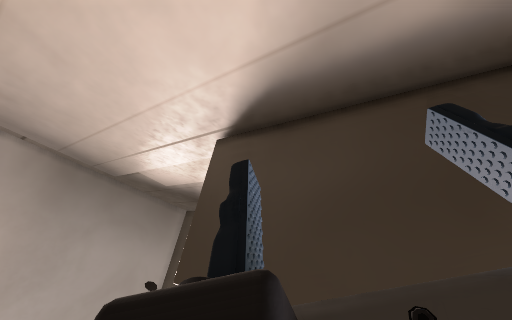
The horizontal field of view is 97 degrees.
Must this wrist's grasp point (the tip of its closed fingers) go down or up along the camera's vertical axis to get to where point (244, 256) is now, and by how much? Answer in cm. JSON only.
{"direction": "down", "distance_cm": 2.5}

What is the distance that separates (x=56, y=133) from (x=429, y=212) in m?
1.368

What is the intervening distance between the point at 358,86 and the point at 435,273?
0.384 m

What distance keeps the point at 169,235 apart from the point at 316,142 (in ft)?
5.631

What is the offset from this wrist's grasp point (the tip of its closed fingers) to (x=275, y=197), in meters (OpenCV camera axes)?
(0.049, 0.086, 0.424)

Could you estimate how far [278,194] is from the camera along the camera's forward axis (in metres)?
0.560

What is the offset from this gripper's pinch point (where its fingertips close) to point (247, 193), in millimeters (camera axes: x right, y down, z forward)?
(-4, 8, -33)

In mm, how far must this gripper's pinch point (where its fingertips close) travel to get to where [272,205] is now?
432

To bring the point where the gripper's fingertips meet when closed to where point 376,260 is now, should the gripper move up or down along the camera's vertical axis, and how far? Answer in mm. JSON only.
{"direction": "down", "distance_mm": 164}

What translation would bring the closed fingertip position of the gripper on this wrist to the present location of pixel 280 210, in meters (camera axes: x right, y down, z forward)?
(0.058, 0.112, 0.398)

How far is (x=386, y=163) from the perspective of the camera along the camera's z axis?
17.88 inches

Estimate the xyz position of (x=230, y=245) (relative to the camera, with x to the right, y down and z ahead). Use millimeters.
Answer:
(-9, 30, 80)

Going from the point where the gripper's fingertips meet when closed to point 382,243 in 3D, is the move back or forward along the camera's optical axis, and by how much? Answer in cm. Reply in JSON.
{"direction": "forward", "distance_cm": 25.5}

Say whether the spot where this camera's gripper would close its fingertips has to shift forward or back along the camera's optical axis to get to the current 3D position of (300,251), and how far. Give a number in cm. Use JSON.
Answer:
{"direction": "forward", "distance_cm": 32.6}

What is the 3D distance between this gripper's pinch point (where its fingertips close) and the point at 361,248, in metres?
0.362

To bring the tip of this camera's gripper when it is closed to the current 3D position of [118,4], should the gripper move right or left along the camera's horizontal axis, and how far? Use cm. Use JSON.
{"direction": "left", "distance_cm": 27.1}

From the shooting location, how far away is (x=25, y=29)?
0.537m

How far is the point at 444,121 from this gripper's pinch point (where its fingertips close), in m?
0.097

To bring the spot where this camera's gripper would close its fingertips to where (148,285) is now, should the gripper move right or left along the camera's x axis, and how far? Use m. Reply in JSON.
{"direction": "left", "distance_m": 0.019}

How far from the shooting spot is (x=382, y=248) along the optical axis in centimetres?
38.8
